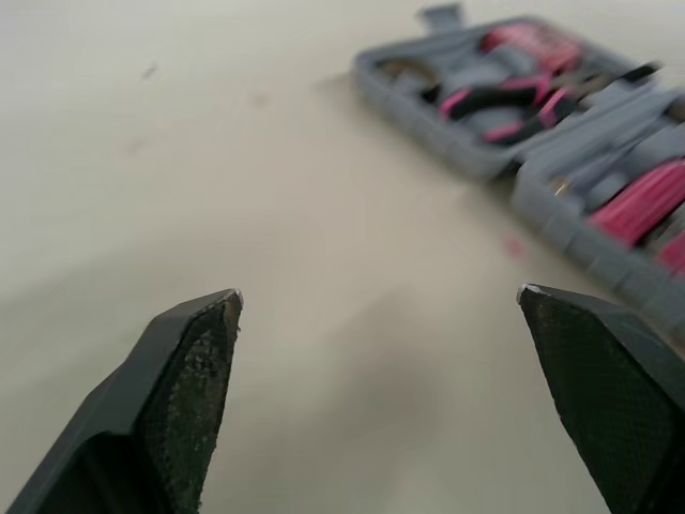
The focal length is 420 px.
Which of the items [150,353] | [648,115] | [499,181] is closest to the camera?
[150,353]

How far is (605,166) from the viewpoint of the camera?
223 mm

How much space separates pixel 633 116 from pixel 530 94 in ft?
0.21

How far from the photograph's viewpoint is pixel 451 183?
0.21 metres

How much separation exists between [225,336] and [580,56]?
345mm

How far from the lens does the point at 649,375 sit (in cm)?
6.1

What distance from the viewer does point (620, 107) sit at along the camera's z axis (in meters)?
0.27

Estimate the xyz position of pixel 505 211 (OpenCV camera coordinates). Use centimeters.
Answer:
(7.6, -2.3, 20.4)

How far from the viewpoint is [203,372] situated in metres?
0.08

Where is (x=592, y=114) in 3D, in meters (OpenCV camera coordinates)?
(0.146, -0.087, 0.250)

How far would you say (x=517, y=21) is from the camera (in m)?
0.33

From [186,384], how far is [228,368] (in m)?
0.02

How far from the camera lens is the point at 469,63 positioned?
0.977ft

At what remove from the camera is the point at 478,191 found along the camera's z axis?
0.21m

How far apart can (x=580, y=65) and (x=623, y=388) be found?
327 mm

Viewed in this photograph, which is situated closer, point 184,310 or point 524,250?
point 184,310

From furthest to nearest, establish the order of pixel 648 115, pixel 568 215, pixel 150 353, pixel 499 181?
pixel 648 115
pixel 499 181
pixel 568 215
pixel 150 353

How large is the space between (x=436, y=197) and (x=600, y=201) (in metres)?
0.08

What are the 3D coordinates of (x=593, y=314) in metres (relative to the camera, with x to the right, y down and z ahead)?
(0.044, 0.010, 0.075)

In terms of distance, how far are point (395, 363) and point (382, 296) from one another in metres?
0.03

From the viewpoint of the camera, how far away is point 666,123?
0.884 ft

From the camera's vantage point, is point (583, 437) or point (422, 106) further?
point (422, 106)
